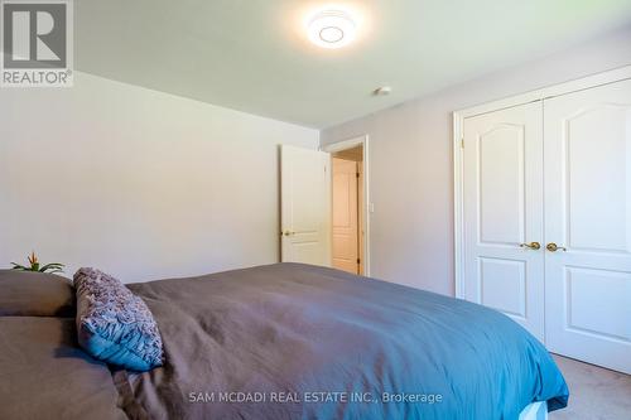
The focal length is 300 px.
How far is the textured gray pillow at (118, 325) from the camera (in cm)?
84.6
